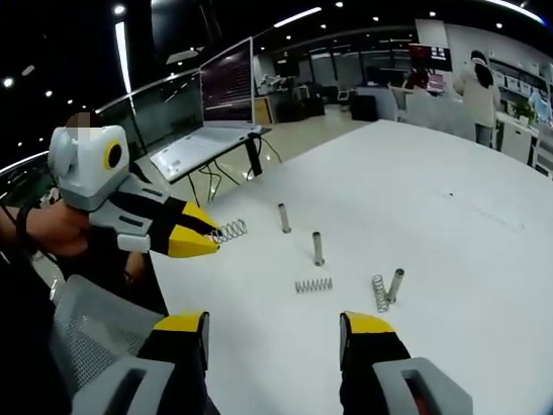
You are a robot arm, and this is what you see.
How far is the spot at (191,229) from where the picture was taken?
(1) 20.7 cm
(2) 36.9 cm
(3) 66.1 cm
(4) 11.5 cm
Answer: 1
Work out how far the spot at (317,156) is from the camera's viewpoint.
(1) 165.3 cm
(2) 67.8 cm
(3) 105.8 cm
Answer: 2
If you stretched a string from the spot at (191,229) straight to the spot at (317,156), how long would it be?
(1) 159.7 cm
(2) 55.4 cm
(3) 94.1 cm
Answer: 2
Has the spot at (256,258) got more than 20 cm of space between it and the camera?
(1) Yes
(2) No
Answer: 1
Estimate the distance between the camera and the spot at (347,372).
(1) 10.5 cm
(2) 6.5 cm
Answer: 2
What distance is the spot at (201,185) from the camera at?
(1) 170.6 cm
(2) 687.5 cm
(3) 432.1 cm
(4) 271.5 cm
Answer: 4
